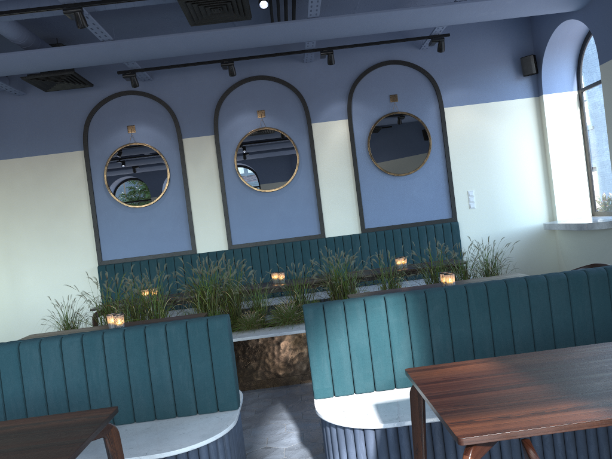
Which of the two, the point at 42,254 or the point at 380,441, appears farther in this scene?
the point at 42,254

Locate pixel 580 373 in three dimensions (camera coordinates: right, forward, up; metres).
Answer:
(0.96, 1.85, -0.50)

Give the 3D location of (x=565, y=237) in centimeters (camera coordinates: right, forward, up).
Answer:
(337, 689, -10)

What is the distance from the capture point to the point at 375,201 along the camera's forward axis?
7.08 m

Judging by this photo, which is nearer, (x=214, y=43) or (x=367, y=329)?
(x=367, y=329)

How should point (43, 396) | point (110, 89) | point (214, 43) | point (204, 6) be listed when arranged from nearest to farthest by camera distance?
point (43, 396)
point (204, 6)
point (214, 43)
point (110, 89)

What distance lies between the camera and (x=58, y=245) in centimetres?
698

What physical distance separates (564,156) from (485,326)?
16.7 ft

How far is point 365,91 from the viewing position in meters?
7.06

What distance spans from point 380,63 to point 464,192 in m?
2.06

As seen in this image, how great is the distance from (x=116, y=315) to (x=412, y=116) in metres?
4.72

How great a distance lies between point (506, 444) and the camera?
242cm

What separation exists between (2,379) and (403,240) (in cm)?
517

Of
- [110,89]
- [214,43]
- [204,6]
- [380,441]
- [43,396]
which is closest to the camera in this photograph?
[380,441]

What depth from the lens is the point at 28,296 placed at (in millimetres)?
6974

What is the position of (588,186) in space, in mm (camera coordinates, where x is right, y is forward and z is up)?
(3762, 7046, 576)

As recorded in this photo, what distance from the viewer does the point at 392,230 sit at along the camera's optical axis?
23.1 ft

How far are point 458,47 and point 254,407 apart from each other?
17.7ft

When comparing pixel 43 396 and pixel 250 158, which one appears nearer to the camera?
pixel 43 396

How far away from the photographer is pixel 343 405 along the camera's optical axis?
105 inches

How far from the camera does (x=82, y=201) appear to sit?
22.9 ft

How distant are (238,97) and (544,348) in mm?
5277

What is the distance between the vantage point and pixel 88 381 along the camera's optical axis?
278 centimetres
